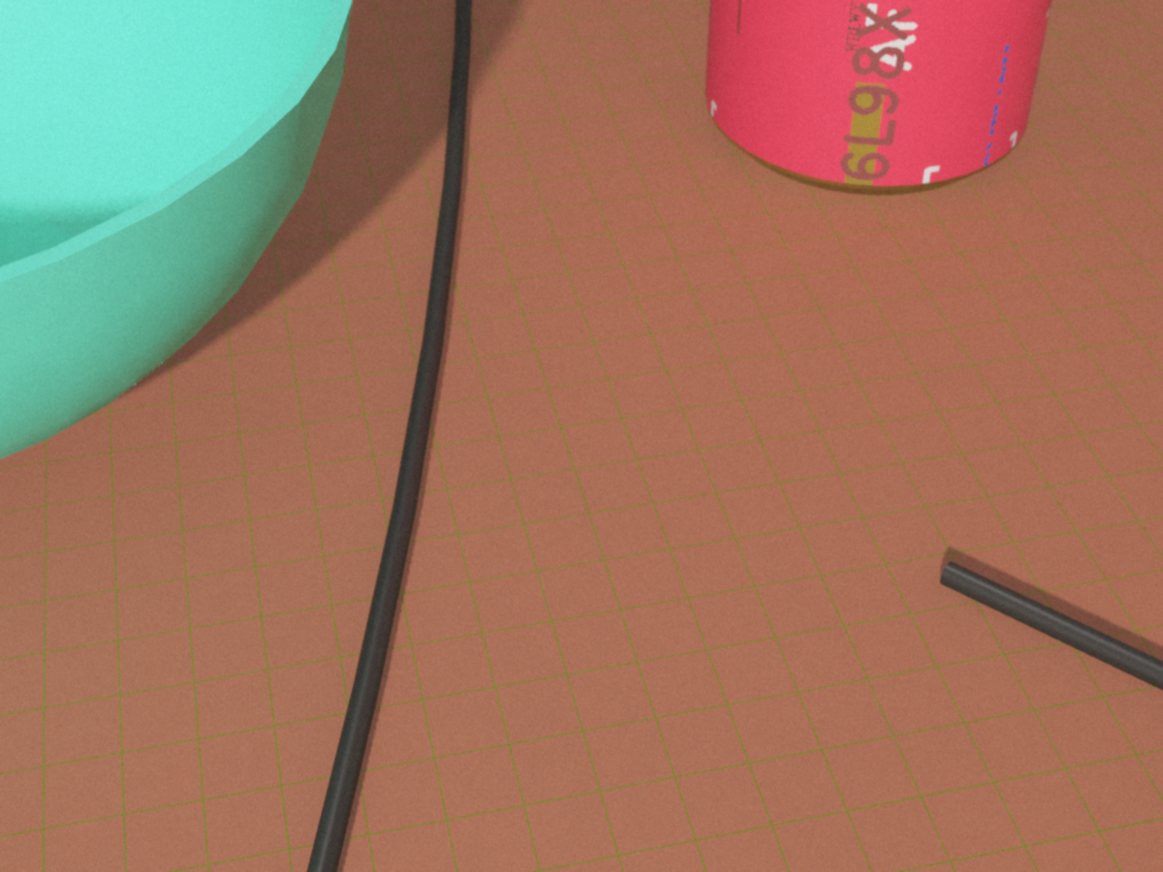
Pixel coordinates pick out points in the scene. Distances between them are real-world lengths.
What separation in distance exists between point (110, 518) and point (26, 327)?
0.057m

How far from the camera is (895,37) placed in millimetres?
309

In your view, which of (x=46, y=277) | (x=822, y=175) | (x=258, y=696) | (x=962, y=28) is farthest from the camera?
(x=822, y=175)

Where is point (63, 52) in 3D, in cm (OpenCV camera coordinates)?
(-10.1, -7.5, 33.7)

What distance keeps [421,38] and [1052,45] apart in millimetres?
140

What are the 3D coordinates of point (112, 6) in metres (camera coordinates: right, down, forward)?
(-0.091, -0.083, 0.334)

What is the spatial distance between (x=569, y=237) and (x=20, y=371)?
4.96 inches

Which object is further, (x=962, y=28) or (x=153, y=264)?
(x=962, y=28)

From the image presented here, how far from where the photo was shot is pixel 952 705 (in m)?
0.243

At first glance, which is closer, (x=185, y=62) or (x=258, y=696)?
(x=258, y=696)

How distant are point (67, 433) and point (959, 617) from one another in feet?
0.482

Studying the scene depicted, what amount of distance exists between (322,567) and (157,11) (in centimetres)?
12.8

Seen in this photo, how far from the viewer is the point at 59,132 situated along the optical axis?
33.5 cm

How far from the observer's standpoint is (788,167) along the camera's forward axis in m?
0.334

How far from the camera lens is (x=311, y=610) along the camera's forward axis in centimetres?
25.6

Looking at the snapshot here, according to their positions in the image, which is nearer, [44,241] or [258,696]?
[258,696]

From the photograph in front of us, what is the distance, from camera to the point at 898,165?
0.327 metres

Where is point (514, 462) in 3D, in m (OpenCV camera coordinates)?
(-0.011, 0.004, 0.280)

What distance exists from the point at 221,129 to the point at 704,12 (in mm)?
127

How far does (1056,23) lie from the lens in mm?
387

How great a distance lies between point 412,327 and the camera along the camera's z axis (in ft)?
1.005

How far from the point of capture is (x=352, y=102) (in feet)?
1.191

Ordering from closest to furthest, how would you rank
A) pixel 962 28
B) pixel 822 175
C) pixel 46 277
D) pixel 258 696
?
1. pixel 46 277
2. pixel 258 696
3. pixel 962 28
4. pixel 822 175
